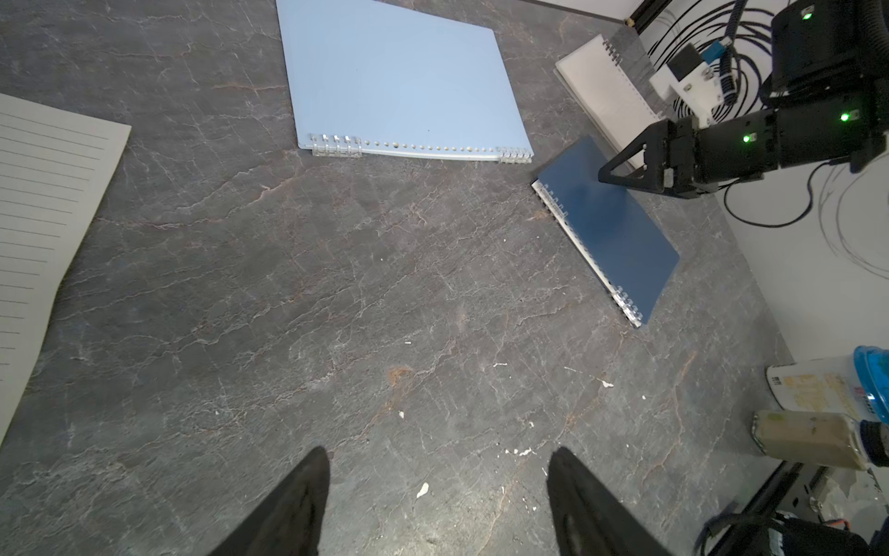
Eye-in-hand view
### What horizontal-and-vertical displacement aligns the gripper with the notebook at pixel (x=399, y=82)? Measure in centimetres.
4.4 left; 11.5 up

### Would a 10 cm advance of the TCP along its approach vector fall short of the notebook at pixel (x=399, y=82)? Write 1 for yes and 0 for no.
1

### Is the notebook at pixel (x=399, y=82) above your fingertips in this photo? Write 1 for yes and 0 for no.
1

